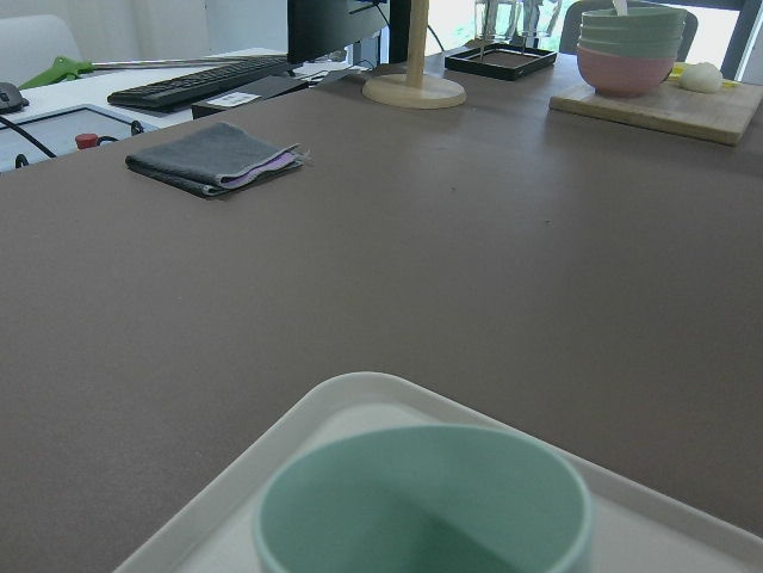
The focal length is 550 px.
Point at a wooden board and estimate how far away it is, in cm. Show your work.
Location: (719, 116)
Endpoints: (549, 105), (751, 115)
Size in pixels = √((751 - 549)² + (115 - 105)²) = 202 px
Physical size ≈ 25.7 cm
Depth = focal length × physical size / size in pixels = 550 × 25.7 / 202 = 70.0 cm
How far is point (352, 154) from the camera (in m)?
0.578
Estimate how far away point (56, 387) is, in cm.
27.9
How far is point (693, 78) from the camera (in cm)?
81.8
